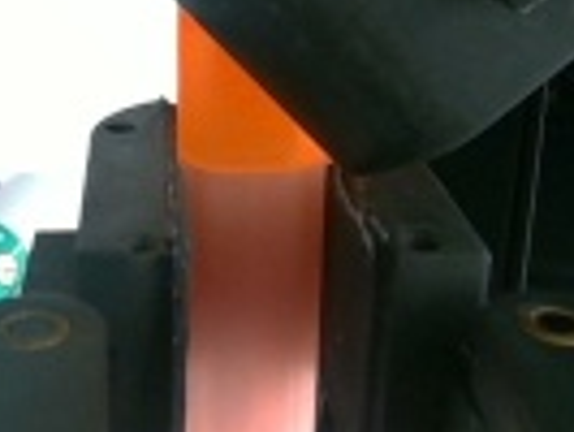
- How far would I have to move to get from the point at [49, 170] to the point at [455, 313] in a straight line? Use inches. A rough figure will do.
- 10 inches
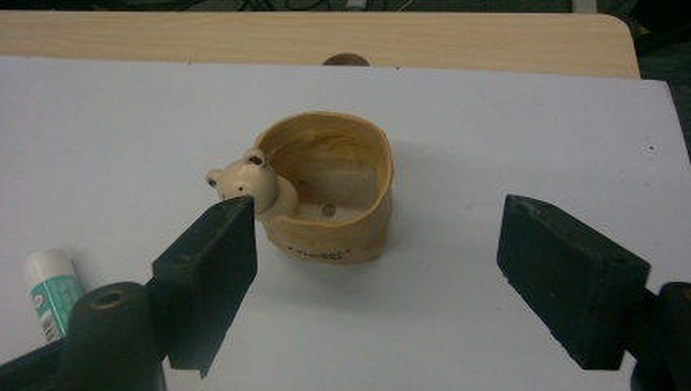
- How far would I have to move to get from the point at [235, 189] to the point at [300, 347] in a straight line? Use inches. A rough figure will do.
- 5 inches
